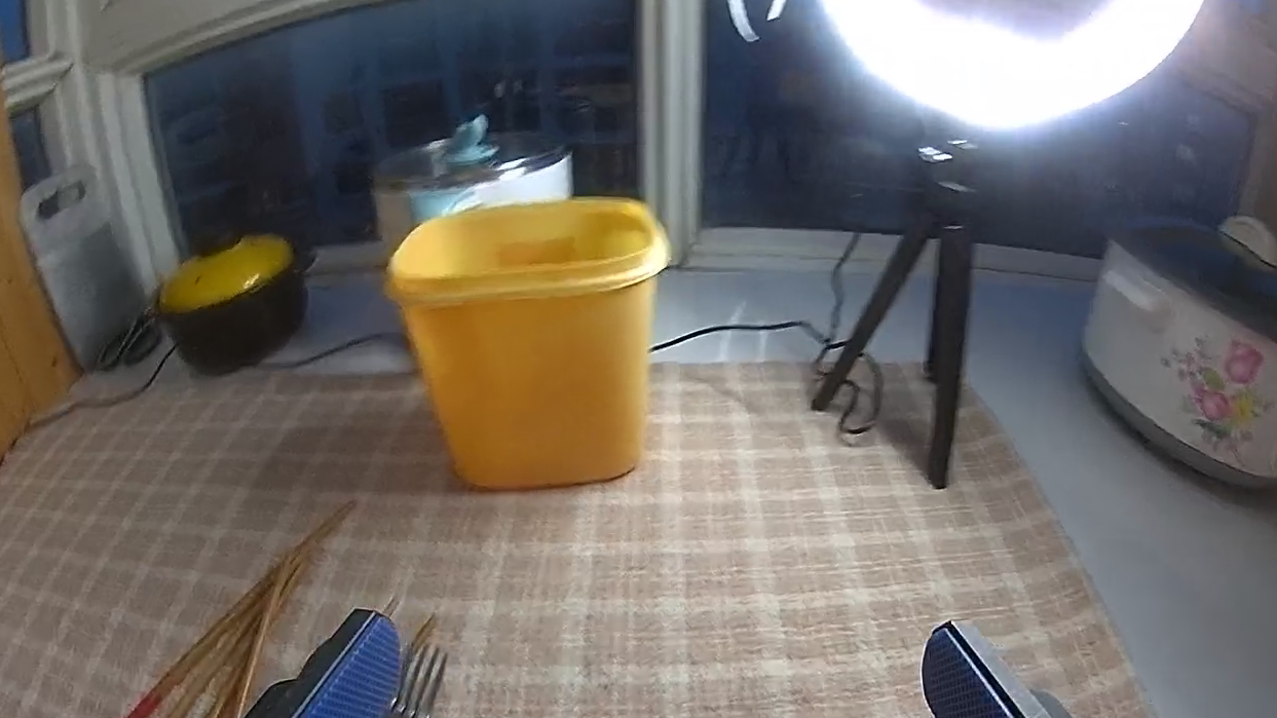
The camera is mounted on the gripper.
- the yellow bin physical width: 12.6 cm
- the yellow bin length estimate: 17.7 cm
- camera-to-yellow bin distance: 30.9 cm
